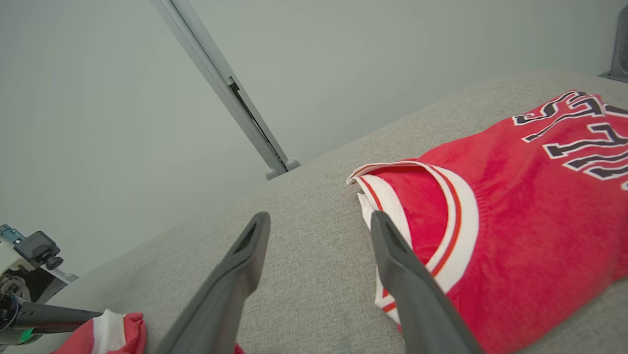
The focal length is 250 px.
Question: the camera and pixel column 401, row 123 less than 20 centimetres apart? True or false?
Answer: False

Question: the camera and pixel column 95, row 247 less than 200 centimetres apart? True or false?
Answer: True

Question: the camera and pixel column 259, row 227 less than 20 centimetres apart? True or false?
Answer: True

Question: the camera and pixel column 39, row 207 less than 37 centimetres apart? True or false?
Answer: False

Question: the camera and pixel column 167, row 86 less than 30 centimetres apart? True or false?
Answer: False

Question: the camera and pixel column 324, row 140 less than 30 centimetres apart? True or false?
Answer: False

